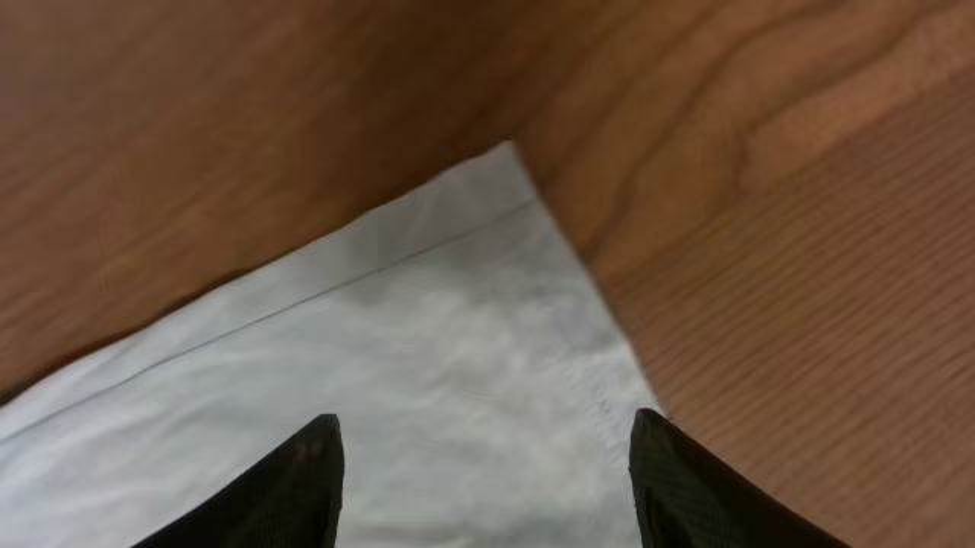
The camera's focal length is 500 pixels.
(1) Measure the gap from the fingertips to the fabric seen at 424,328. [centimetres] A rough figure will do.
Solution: 7 centimetres.
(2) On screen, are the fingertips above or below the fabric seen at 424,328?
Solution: Below.
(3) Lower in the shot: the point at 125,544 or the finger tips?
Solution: The point at 125,544.
